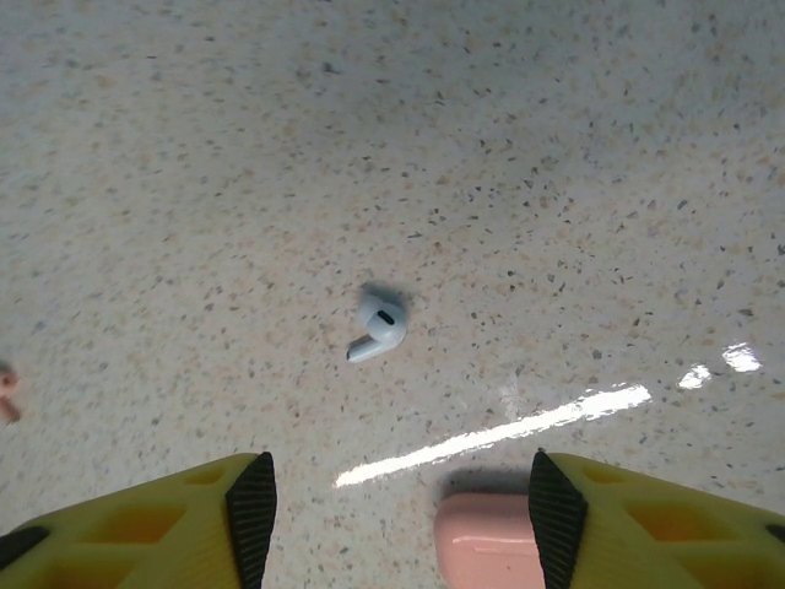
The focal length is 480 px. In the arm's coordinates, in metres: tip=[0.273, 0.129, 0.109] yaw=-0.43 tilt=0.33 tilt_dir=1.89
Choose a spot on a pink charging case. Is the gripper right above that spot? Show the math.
Pink charging case: at (485, 546)
Where the gripper would land: (457, 333)
Error right in the image ≈ 0.014 m
Error up in the image ≈ -0.087 m
Image right, in the arm's axes = (cos(yaw), sin(yaw)) = (cos(-0.43), sin(-0.43)) = (0.909, -0.417)
Image up, in the arm's axes = (-sin(yaw), cos(yaw)) = (0.417, 0.909)
Move = error right × image right + error up × image up = 0.014 × (0.909, -0.417) + (-0.087) × (0.417, 0.909) = (-0.024, -0.085) m
Goal = tip + move = (0.273, 0.129) + (-0.024, -0.085) = (0.249, 0.044) m
Distance to move = √((-0.024)² + (-0.085)²) = 0.088 m
Lined up (within 0.02 m)? 0.088 ≥ 0.02, so no
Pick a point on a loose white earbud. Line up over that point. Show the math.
Loose white earbud: at (378, 329)
Where the gripper would land: (457, 333)
Error right in the image ≈ -0.030 m
Error up in the image ≈ 0.003 m
Image right, in the arm's axes = (cos(yaw), sin(yaw)) = (cos(-0.43), sin(-0.43)) = (0.909, -0.417)
Image up, in the arm's axes = (-sin(yaw), cos(yaw)) = (0.417, 0.909)
Move = error right × image right + error up × image up = -0.030 × (0.909, -0.417) + 0.003 × (0.417, 0.909) = (-0.026, 0.015) m
Goal = tip + move = (0.273, 0.129) + (-0.026, 0.015) = (0.247, 0.144) m
Distance to move = √((-0.026)² + 0.015²) = 0.030 m
Lined up before moving (within 0.02 m)? 0.030 ≥ 0.02, so no
